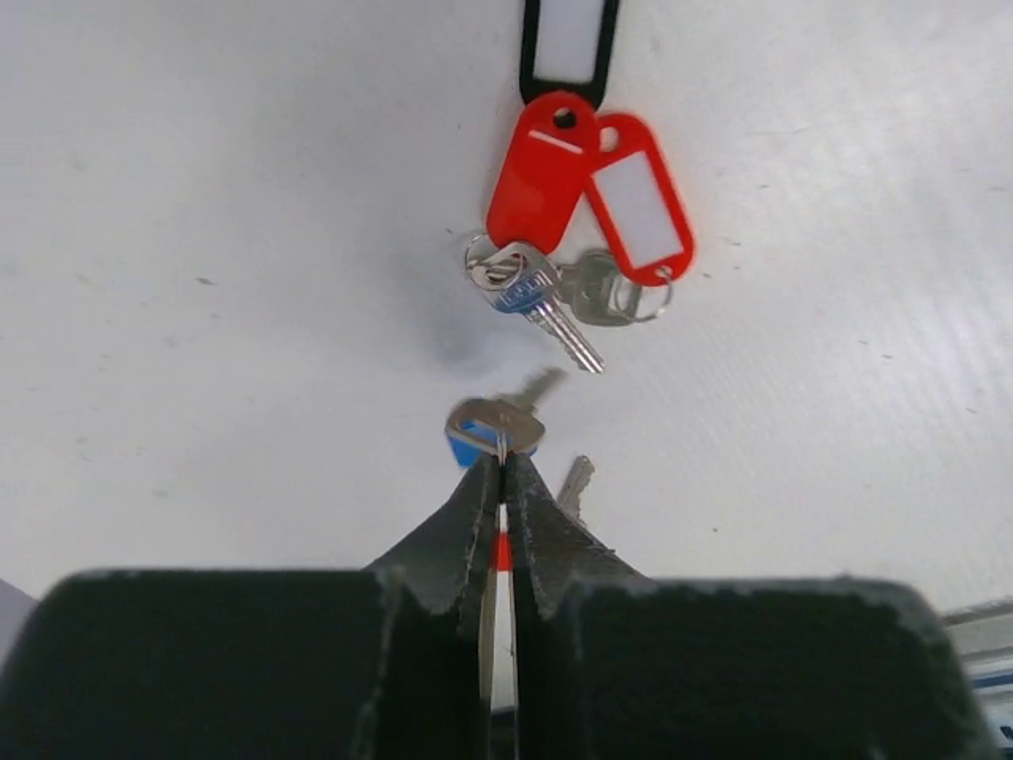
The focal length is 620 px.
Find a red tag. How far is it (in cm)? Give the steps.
Location: (546, 162)
Opposite edges: (521, 240), (571, 93)
Apparent span = √((571 − 521)² + (240 − 93)²) = 155 px
Physical span ≈ 4.1 cm
Distance = focal length × physical span ÷ apparent span = 620 × 4.1 ÷ 155 = 16.4 cm
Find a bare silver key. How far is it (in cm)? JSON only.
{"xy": [518, 281], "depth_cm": 18.7}
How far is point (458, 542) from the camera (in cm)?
8.8
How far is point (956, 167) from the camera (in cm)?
15.2
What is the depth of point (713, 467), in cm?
22.3
